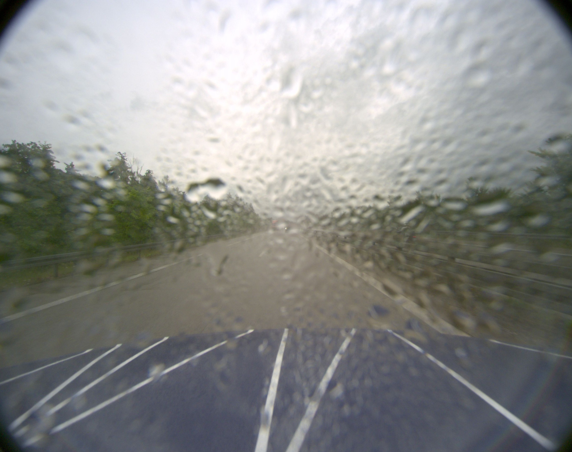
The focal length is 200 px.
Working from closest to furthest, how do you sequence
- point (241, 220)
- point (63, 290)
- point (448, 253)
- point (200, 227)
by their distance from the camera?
point (63, 290) < point (448, 253) < point (200, 227) < point (241, 220)

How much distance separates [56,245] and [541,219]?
3193cm

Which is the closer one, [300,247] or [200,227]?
[300,247]

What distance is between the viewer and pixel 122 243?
44.2ft

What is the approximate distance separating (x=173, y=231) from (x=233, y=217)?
949 inches

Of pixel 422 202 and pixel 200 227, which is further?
pixel 422 202

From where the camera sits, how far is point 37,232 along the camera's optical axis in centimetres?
938

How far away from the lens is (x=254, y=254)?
1194cm

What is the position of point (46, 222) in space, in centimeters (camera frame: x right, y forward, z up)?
(-1178, 982, 28)

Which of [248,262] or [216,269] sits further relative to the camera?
[248,262]

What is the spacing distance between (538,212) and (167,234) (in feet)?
104

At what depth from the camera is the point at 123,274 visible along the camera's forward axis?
7.77 metres

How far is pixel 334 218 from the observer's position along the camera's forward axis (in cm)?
7620

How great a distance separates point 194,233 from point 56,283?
16.7 m

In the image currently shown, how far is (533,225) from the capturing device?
15979mm

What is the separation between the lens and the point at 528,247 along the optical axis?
12896 millimetres

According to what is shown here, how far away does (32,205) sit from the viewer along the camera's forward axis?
885 centimetres

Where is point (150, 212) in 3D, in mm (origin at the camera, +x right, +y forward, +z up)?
(-10232, 15028, 1192)

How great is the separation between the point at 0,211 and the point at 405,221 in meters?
38.9

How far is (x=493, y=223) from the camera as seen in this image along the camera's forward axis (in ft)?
58.8

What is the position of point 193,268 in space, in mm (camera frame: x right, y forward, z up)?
(-3803, 8147, -1646)

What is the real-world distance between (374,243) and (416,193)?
2622cm

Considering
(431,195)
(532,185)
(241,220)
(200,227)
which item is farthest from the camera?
(241,220)
